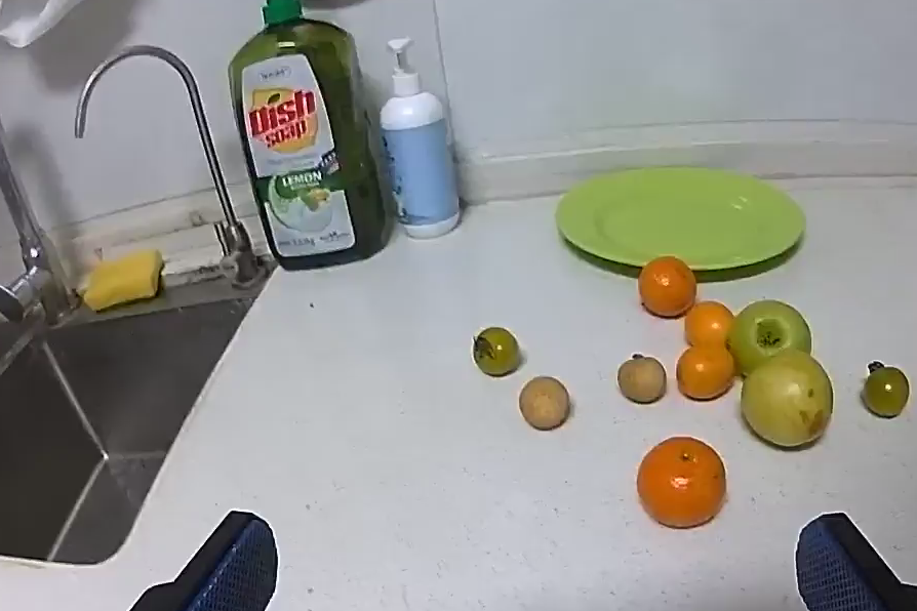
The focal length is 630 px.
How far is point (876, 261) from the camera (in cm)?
47.8
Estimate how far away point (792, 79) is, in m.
0.599
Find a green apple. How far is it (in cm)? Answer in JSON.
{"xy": [768, 329], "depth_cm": 34.3}
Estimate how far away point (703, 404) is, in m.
0.356
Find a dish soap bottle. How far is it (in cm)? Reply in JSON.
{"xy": [295, 84], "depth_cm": 46.2}
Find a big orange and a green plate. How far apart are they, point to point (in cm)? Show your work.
Big orange: pixel (683, 473), depth ≈ 27.2 cm
Green plate: pixel (706, 217), depth ≈ 55.9 cm
Difference in the image plane ≈ 19.3 cm
Depth difference = 55.9 - 27.2 = 28.7 cm
Distance = sqrt(difference in the image plane^2 + depth difference^2) = sqrt(19.3^2 + 28.7^2) = 34.6 cm
